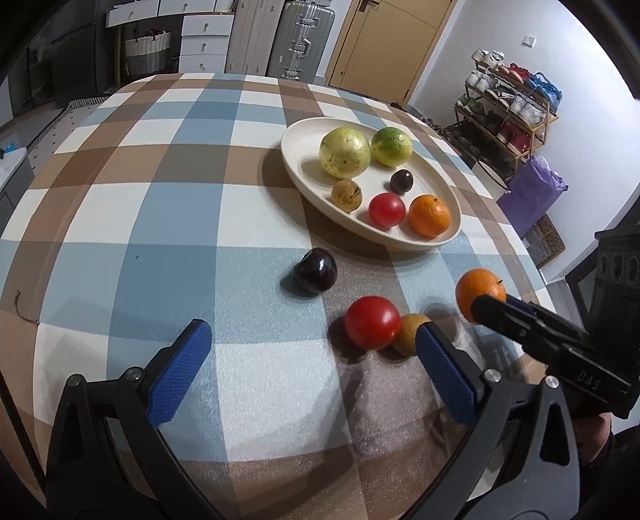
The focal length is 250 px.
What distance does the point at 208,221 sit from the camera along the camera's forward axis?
0.538 feet

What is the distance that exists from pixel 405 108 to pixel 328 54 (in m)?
1.061

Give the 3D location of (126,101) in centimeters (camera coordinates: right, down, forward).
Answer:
(-29.4, -23.6, 24.7)

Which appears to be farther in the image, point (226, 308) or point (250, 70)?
point (250, 70)

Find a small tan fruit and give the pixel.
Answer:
(410, 334)

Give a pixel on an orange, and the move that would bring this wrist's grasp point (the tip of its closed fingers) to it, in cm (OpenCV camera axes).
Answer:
(429, 215), offset (10.0, -6.5, 6.3)

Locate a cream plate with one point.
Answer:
(298, 172)

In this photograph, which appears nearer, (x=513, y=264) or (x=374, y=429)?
(x=374, y=429)

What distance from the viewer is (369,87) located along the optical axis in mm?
2067

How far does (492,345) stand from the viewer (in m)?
0.167

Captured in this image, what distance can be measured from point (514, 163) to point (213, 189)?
1678 millimetres

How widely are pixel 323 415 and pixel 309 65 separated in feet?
6.253

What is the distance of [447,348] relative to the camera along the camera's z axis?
84 millimetres

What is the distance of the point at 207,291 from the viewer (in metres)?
0.134

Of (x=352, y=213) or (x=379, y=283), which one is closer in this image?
(x=379, y=283)

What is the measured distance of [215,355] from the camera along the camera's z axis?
0.114 m

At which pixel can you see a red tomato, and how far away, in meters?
(372,322), 0.124 meters

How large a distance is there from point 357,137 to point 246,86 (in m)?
0.292

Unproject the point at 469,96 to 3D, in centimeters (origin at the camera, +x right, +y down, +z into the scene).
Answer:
(119.3, -118.2, 131.5)

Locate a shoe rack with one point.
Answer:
[508,116]

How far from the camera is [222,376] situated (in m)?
0.109

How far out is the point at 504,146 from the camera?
1.051 m

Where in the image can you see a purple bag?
(534, 192)
